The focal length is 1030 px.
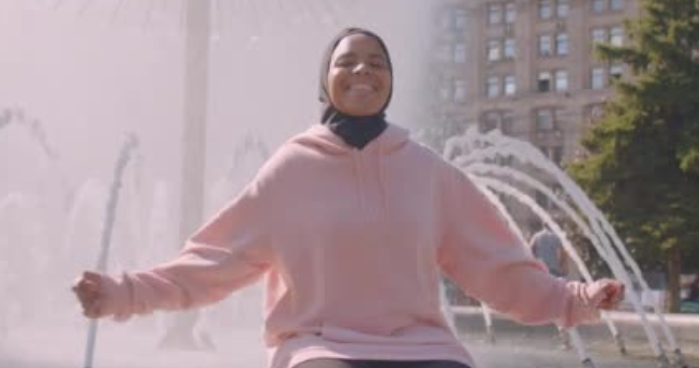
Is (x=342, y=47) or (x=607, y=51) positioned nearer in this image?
(x=342, y=47)

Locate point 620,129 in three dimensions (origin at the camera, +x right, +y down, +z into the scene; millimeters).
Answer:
(7024, -1409, 26511)

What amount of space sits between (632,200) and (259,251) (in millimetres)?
24797

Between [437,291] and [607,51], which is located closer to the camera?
[437,291]

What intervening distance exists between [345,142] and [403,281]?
0.47 metres

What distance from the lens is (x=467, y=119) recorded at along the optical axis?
61.4 meters

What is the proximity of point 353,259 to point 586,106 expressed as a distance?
55132 mm

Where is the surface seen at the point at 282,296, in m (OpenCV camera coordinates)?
(-0.20, 0.33, 3.05)

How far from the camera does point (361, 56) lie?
3195 mm

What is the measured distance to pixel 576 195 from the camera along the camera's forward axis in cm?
887

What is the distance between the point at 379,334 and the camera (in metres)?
2.92

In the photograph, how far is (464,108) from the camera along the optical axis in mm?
61895

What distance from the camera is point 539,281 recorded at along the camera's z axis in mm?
3184

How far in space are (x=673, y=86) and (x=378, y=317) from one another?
83.2 ft

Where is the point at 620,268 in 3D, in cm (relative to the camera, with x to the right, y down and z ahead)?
(219, 68, 824)

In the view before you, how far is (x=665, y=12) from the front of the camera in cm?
2776

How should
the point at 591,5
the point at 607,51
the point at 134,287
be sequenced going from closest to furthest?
the point at 134,287
the point at 607,51
the point at 591,5

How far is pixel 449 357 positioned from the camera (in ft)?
9.38

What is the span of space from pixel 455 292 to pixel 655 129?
22.7ft

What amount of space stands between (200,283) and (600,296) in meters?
1.18

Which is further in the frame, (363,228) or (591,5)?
(591,5)

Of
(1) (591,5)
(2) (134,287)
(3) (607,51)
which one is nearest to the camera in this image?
(2) (134,287)

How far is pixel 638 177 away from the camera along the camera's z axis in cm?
2676
